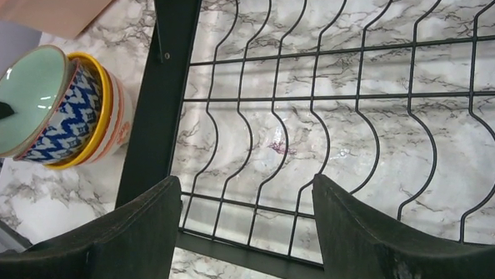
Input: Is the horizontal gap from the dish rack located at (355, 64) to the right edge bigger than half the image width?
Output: no
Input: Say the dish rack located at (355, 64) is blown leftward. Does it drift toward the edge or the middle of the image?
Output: the middle
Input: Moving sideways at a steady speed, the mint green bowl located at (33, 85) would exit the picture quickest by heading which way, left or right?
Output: left
